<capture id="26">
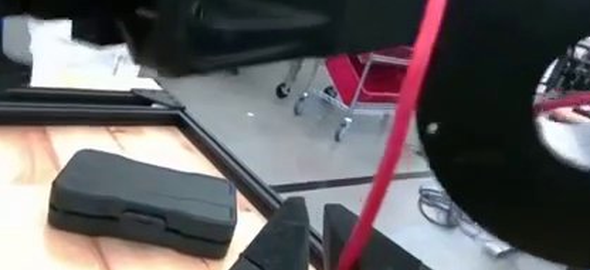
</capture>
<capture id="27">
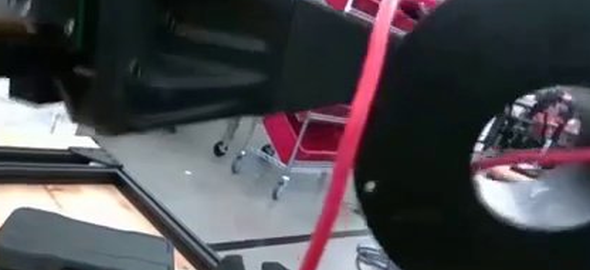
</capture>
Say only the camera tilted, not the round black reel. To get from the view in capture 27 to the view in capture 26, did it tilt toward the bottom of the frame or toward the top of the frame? toward the bottom of the frame
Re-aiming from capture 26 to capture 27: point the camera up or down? up
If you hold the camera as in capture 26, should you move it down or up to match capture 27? up
